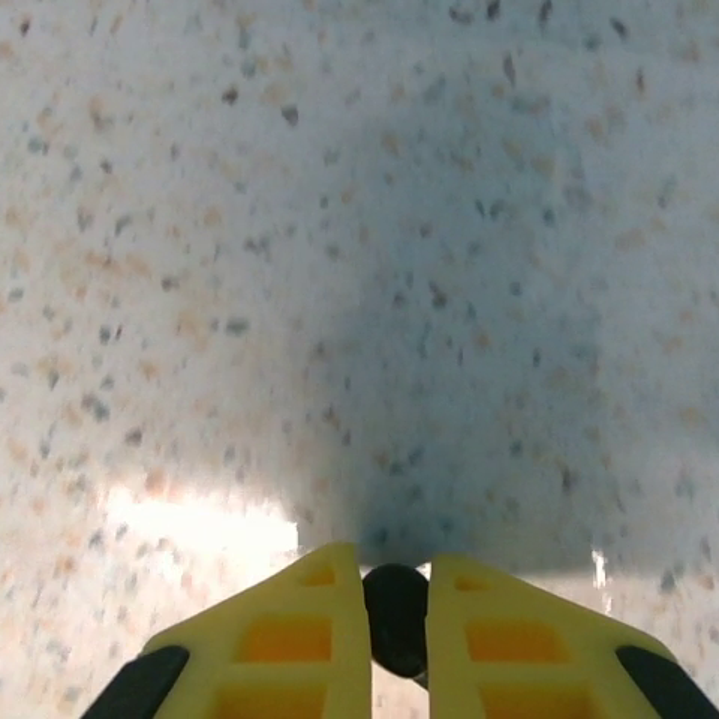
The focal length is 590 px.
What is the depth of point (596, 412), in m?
0.09
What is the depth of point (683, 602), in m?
0.10
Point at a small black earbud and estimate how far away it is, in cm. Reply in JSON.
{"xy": [394, 617], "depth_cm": 8.5}
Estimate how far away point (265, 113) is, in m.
0.08
